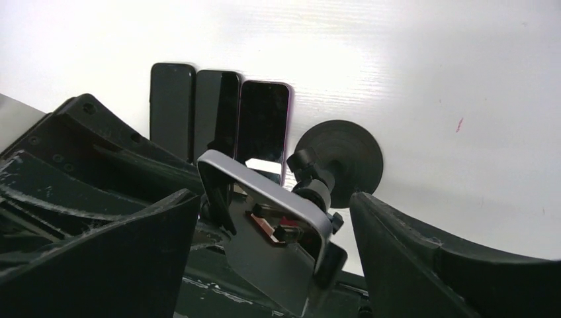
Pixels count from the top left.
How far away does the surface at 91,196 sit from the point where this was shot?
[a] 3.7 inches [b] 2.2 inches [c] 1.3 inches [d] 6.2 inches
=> d
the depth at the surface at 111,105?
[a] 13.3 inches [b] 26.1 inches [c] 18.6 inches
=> c
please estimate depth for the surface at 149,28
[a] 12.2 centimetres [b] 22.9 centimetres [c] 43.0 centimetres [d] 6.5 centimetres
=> c
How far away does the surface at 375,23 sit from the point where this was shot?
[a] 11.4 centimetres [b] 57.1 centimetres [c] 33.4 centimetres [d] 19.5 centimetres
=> c
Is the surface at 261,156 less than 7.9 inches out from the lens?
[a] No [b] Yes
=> a
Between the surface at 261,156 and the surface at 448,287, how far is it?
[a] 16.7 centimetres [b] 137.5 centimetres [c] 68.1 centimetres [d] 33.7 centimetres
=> d
